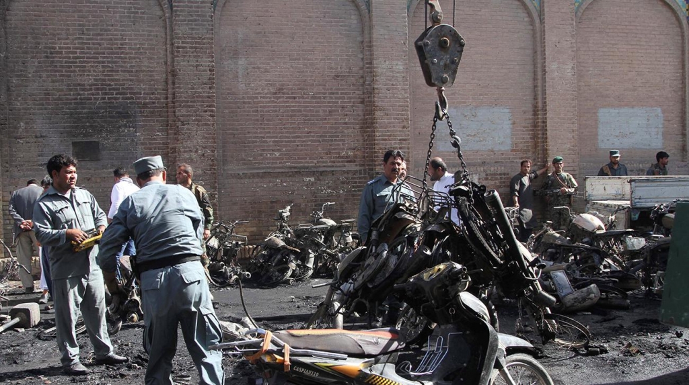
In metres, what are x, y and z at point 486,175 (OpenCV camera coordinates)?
(2.96, -0.37, 12.89)

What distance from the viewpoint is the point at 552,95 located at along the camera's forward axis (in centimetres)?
1305

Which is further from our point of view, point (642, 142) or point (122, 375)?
point (642, 142)

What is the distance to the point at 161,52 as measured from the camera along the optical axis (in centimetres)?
1134

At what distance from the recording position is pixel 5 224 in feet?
35.7

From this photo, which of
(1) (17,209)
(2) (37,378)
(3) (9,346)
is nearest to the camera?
(2) (37,378)

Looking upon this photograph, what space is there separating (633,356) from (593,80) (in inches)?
345

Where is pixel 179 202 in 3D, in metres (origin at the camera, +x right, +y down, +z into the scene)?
(-1.26, 0.08, 4.70)

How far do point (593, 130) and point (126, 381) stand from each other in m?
11.3

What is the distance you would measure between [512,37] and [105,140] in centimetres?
841

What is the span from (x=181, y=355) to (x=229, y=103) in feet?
20.9

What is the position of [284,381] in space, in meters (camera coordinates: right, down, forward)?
(-0.35, 1.09, 3.57)

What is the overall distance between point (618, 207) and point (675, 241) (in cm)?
549

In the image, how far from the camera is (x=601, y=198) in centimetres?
1148

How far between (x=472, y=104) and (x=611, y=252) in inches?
184

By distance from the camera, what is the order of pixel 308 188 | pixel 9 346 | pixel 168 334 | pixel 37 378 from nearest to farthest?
pixel 168 334 → pixel 37 378 → pixel 9 346 → pixel 308 188

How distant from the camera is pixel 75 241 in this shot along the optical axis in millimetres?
5629

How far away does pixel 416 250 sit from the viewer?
202 inches

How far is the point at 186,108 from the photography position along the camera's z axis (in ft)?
37.0

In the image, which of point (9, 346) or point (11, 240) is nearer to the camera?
point (9, 346)

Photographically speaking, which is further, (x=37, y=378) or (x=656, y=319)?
(x=656, y=319)

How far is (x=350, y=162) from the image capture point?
12.2 metres

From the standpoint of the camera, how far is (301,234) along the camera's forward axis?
10672 millimetres
